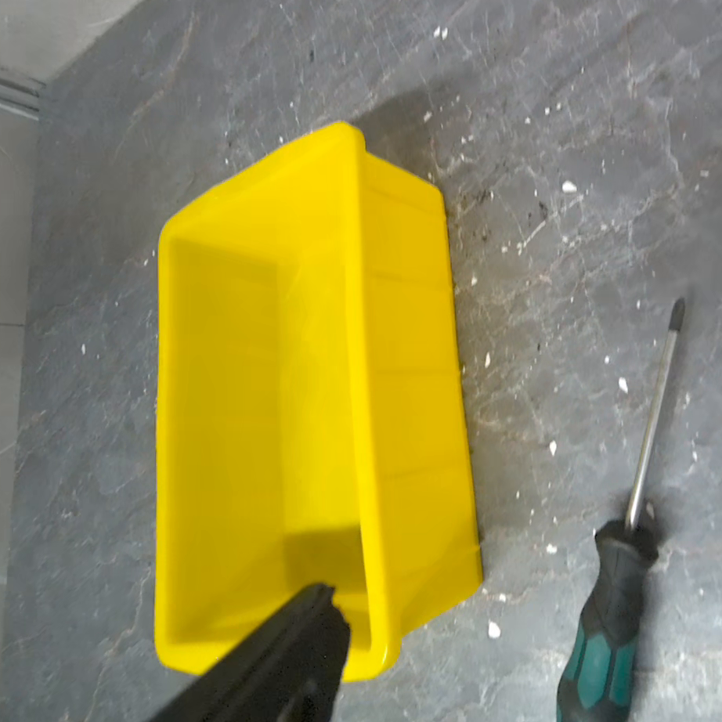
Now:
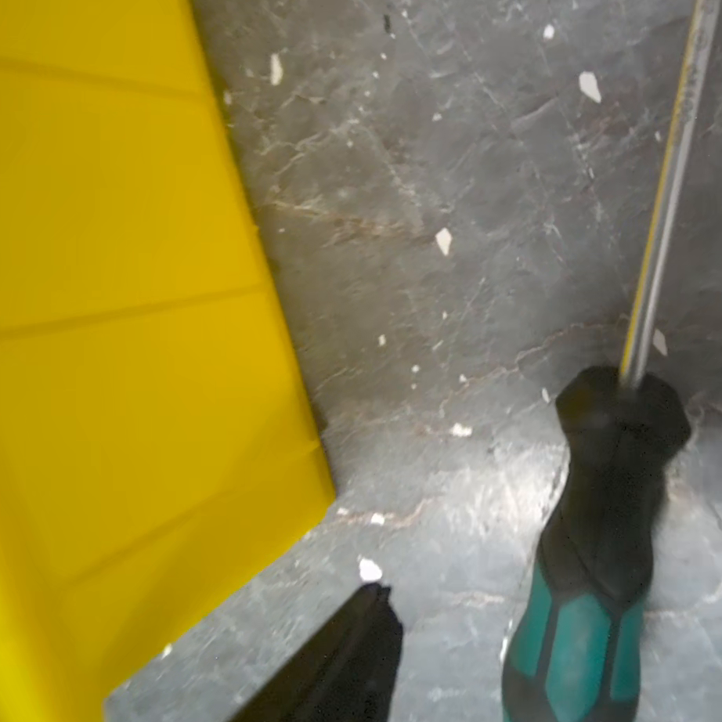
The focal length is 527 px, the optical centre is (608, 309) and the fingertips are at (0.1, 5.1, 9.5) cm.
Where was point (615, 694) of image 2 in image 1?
[612, 698]
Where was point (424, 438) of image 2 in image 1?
[532, 551]
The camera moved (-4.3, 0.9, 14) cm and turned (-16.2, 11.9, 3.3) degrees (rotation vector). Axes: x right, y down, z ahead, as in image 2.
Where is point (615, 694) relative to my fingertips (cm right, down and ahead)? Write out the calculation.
Match in image 1: (612, 698)
Lens distortion: small, but non-square pixels can throw off triangulation
Depth ≈ 11.4 cm
Right of the camera ≈ 0.2 cm
Down from the camera ≈ 7.8 cm
Offset = (right, down, depth) - fingertips = (0.2, 7.8, 11.4) - (0.1, 5.1, 9.5) = (0.1, 2.7, 1.9) cm
Between the fingers? no
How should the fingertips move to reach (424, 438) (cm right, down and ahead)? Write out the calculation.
Match in image 1: (532, 551)
Lens distortion: small, but non-square pixels can throw off triangulation
Depth ≈ 14.7 cm
Right of the camera ≈ -5.1 cm
Down from the camera ≈ 3.3 cm
Offset = (right, down, depth) - fingertips = (-5.1, 3.3, 14.7) - (0.1, 5.1, 9.5) = (-5.2, -1.8, 5.2) cm
Between the fingers? no
